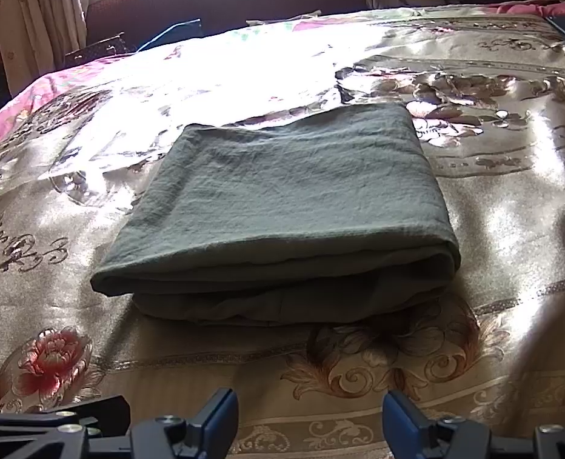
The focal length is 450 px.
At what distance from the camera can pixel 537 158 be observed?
1.038 ft

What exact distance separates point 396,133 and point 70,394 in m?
0.271

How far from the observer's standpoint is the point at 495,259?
227 millimetres

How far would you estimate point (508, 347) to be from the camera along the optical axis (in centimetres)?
17.5

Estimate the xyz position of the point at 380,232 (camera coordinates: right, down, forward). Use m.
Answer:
(0.043, 0.001, 0.199)

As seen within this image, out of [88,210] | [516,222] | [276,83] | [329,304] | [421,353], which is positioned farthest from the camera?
[276,83]

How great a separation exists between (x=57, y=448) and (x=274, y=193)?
24.0 centimetres

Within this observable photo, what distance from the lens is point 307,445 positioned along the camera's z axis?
170mm

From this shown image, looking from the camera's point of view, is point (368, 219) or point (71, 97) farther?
point (71, 97)

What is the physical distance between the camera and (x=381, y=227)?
0.659 feet

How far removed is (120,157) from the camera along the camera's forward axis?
19.09 inches

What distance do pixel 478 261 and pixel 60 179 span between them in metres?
0.426

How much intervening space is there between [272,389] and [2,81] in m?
2.517

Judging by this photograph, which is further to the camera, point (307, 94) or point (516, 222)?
point (307, 94)

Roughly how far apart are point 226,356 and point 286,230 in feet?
0.235

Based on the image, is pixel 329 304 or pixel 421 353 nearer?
pixel 421 353

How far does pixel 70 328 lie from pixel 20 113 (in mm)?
994

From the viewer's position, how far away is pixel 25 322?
276 millimetres

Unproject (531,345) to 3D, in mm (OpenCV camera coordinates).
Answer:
(109, 48, 173)

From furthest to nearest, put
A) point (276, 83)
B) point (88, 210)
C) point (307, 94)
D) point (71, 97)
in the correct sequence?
point (71, 97) > point (276, 83) > point (307, 94) > point (88, 210)

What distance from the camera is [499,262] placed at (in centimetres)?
22.4

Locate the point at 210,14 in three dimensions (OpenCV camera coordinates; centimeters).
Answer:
(-34.9, -103.7, 198.9)

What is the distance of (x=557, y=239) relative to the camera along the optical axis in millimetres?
223
